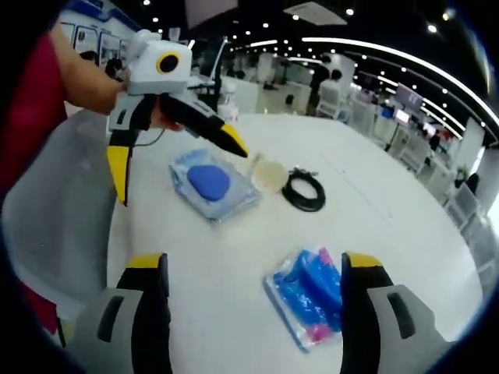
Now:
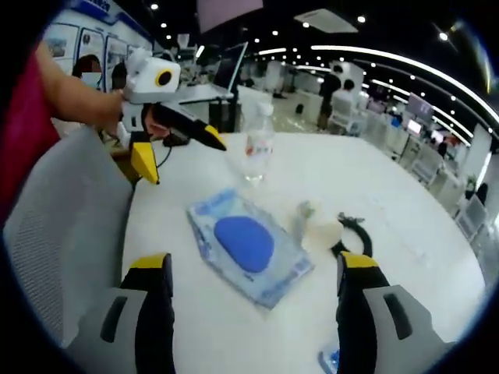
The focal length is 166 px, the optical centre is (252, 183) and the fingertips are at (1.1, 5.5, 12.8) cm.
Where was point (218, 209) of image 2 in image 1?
[192, 160]
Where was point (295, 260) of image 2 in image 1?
[245, 193]
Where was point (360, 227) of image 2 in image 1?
[314, 179]
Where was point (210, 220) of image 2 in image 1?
[184, 168]
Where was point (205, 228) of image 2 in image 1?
[180, 172]
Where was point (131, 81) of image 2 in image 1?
[129, 68]
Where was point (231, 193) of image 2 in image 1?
[203, 150]
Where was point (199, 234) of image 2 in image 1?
[175, 176]
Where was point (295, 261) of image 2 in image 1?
[245, 193]
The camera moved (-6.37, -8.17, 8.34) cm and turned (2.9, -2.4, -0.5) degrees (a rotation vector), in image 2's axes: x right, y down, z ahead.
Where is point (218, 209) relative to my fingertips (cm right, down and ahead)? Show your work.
In image 1: (192, 160)
Lens distortion: small
Without the rotation = (192, 160) rotated by (-2.9, 2.4, 0.5) degrees = (200, 168)
Disparity in y = 168 − 209 = -41 px
Pixels from centre = 168 − 183 = -15 px
Depth = (focal length × move down − pixels from centre × move ahead) ÷ disparity = (166 × (-8.17) − (-15) × 8.34) ÷ (-41) = (-1356.22 − (-125.1)) ÷ (-41) = -1231.12 ÷ (-41) = 30.0 cm
Right of the camera ≈ -6.4 cm
Down from the camera ≈ 4.8 cm
Offset = (right, down, depth) − fingertips = (-6.4, 4.8, 30.0) − (1.1, 5.5, 12.8) = (-7.5, -0.7, 17.2) cm
Between the fingers? no
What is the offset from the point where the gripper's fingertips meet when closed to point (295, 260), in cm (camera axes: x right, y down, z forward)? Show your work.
In image 1: (245, 193)
Lens distortion: too large to triangulate
Estimated depth ≈ 22.1 cm
Right of the camera ≈ 6.4 cm
Down from the camera ≈ 11.4 cm
Offset = (right, down, depth) − fingertips = (6.4, 11.4, 22.1) − (1.1, 5.5, 12.8) = (5.3, 5.9, 9.3) cm
Between the fingers? no
